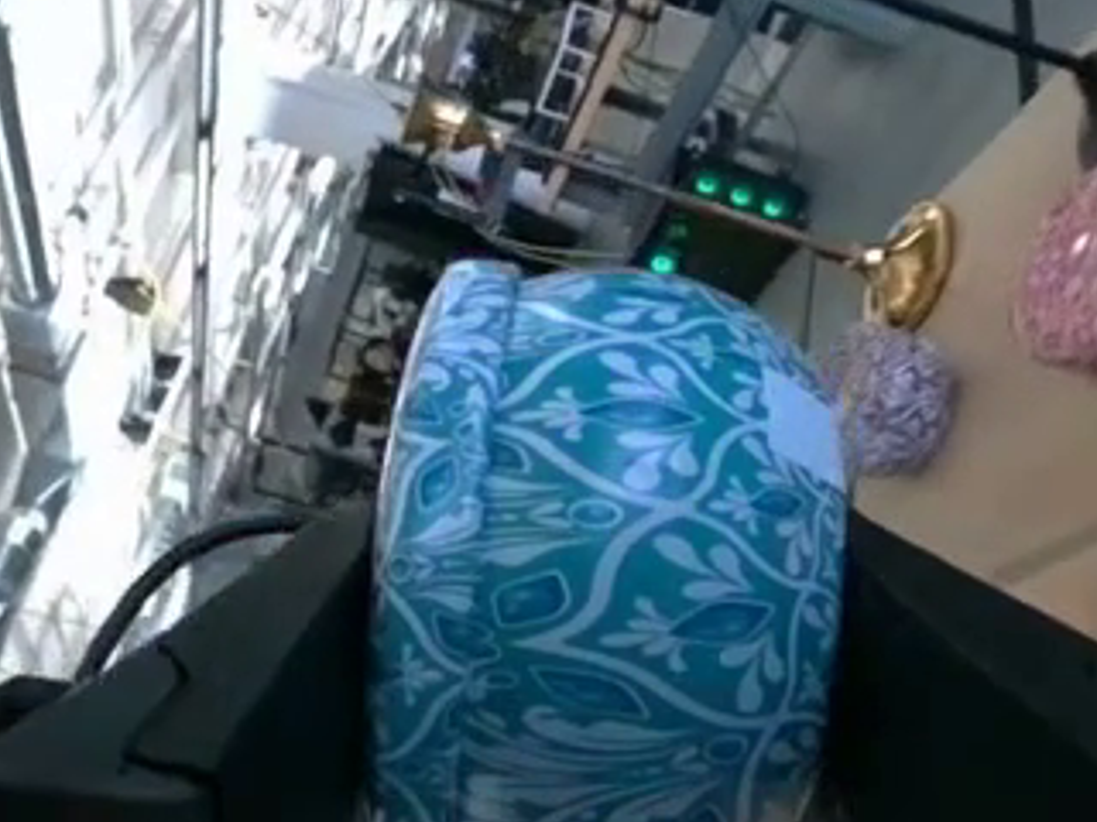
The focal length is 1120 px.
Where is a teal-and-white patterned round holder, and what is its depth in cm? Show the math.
Position in the image: (601, 594)
Endpoints: (375, 577), (840, 608)
Size in pixels = sqrt((840 - 375)**2 + (608 - 577)**2) = 466 px
True size ~ 3.8 cm
Distance from the camera = focal length * true size / size in pixels = 1120 * 3.8 / 466 = 9.1 cm
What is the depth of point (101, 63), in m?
4.478
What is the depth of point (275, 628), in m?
0.076
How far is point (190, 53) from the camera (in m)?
4.725
